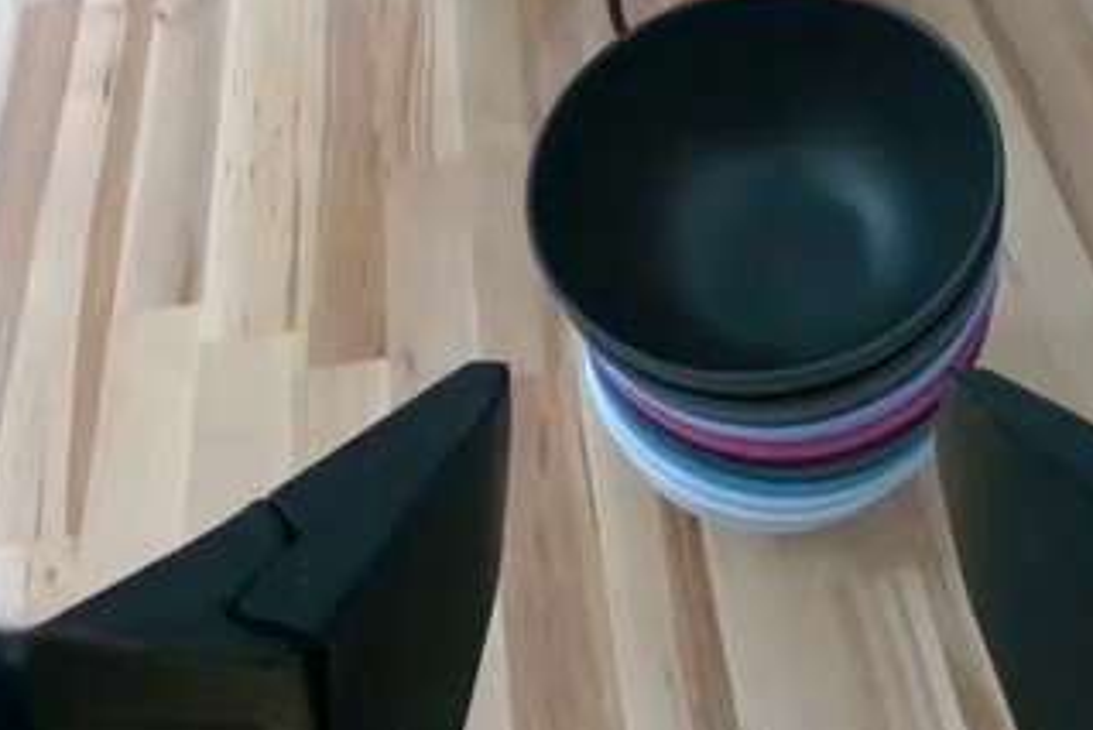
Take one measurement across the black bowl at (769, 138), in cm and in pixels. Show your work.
Actual size ≈ 14.7 cm
Edge pixels: (529, 193), (1002, 193)
Apparent size = 1002 − 529 = 473 px
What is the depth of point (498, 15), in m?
0.67
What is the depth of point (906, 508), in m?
0.49
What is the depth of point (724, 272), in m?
0.39
